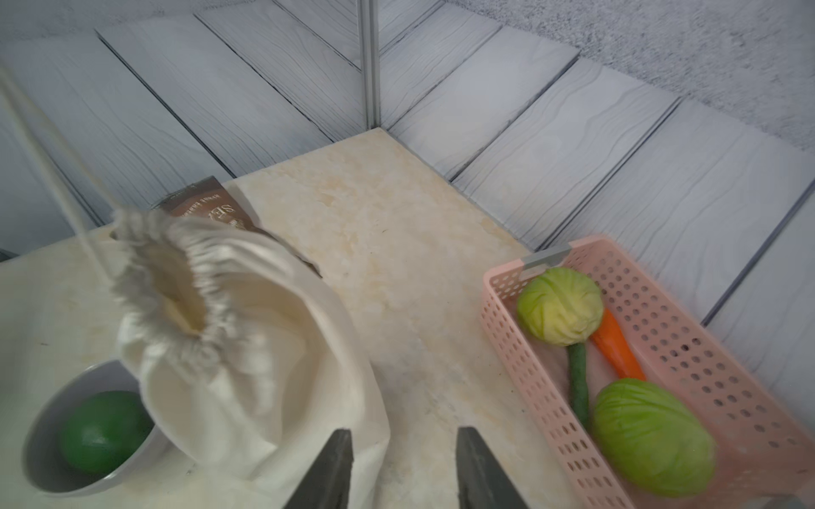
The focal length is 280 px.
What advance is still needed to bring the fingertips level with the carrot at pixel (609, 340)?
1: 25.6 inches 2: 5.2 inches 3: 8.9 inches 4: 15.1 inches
3
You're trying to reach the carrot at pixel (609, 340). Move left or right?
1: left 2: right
2
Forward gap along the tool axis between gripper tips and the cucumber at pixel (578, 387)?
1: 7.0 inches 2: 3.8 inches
1
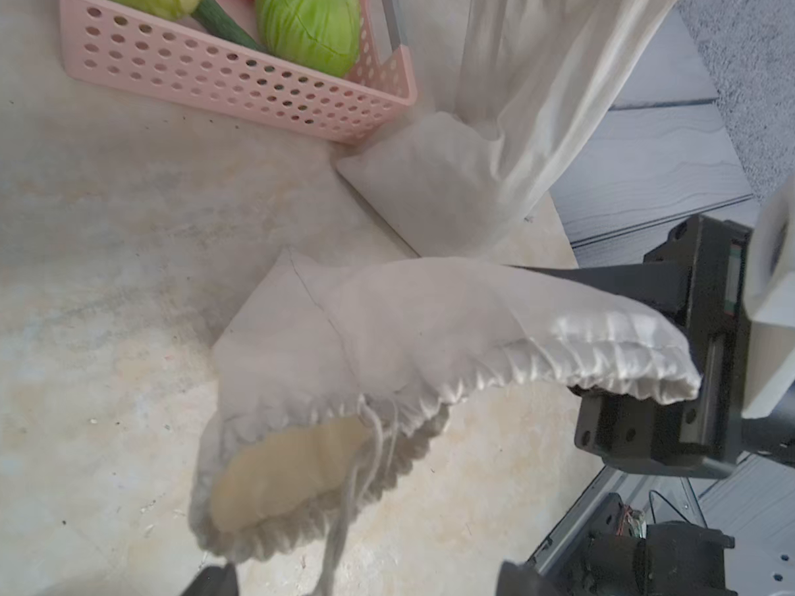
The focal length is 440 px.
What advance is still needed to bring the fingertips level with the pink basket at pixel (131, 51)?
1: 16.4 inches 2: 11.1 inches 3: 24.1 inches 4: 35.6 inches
2
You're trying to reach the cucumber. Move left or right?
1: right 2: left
2
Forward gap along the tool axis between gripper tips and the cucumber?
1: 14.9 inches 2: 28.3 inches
1
